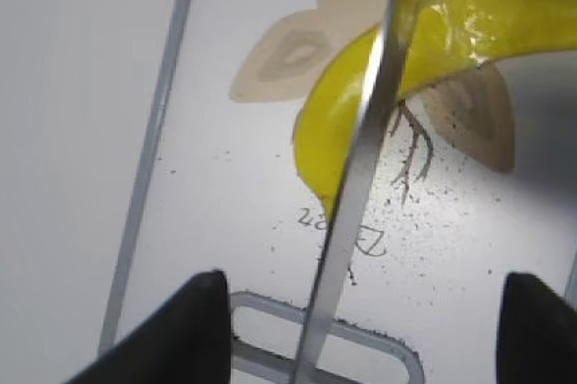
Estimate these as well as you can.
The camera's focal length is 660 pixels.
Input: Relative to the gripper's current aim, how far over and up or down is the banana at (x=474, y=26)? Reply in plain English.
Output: Approximately 4.6 centimetres right and 2.6 centimetres up.
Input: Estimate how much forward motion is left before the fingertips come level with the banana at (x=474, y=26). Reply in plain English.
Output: Approx. 16.3 centimetres.
